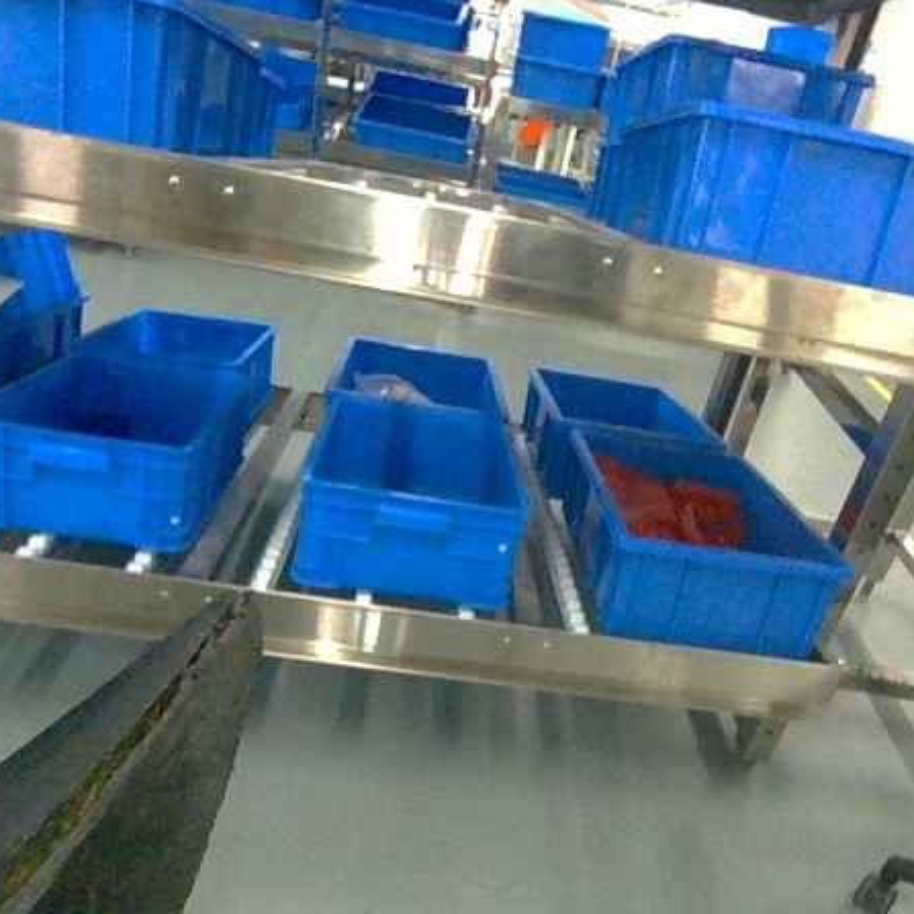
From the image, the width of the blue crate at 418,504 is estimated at 31.3 cm.
